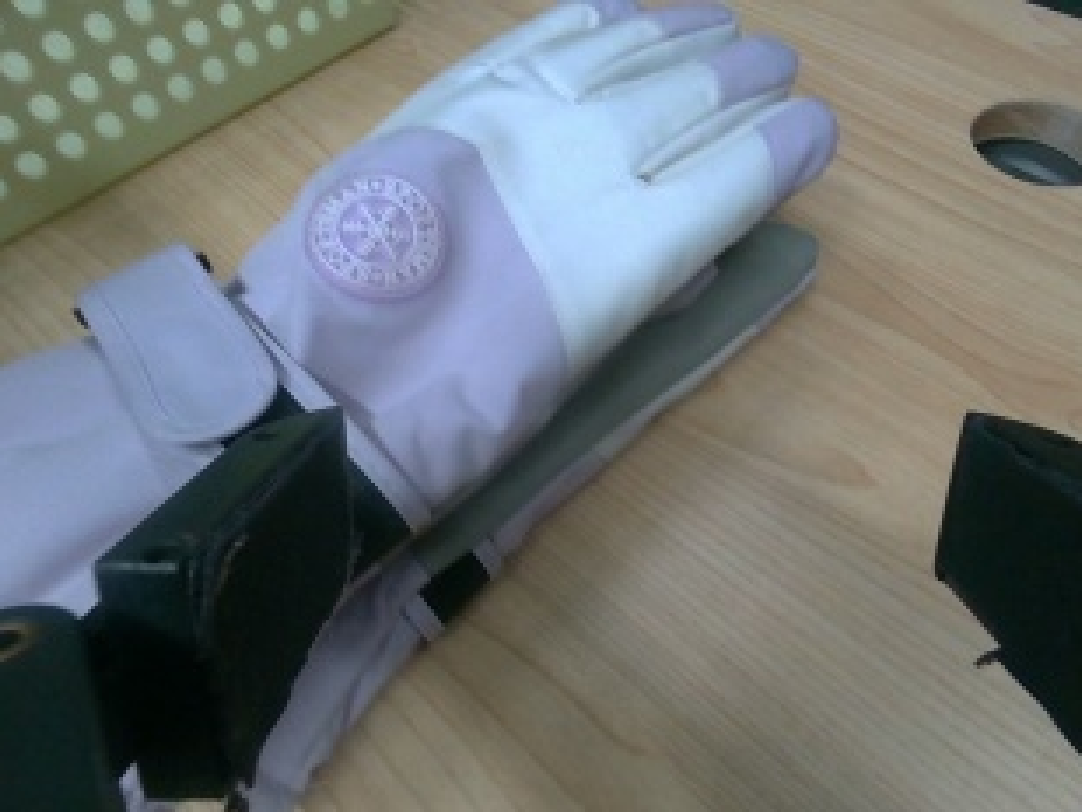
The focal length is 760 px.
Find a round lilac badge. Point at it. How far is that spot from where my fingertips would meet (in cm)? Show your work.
Where the fingertips would meet: at (629, 477), depth ≈ 11.2 cm
Round lilac badge: at (376, 236), depth ≈ 15.8 cm
Ahead = object depth - fingertip depth = 15.8 - 11.2 = 4.6 cm
Right of the fingertips ≈ -4.9 cm
Down from the fingertips ≈ -4.7 cm
Total distance = √(ahead² + right² + down²) = √(4.6² + (-4.9)² + (-4.7)²) = 8.2 cm
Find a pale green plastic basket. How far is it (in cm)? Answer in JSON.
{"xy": [5, 99], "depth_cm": 24.9}
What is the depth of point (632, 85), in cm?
18.7
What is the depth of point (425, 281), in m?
0.16
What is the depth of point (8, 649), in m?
0.06
